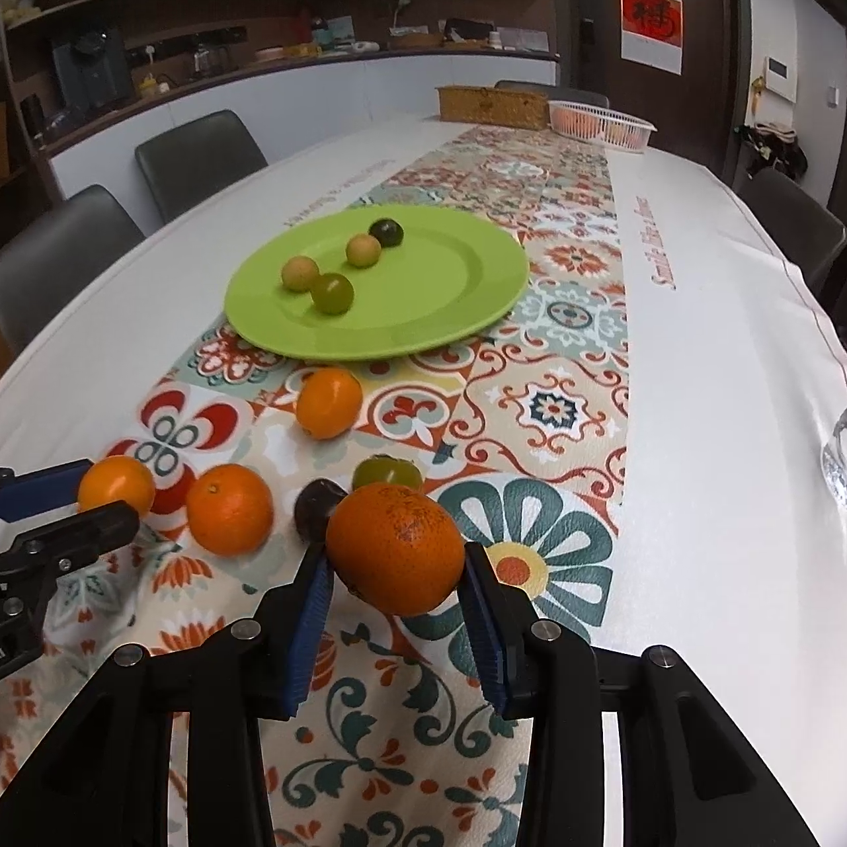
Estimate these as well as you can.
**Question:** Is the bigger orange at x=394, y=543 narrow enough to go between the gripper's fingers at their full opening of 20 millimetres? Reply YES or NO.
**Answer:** NO

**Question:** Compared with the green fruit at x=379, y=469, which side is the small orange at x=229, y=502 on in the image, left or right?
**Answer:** left

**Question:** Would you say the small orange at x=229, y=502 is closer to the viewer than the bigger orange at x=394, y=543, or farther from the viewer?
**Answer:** farther

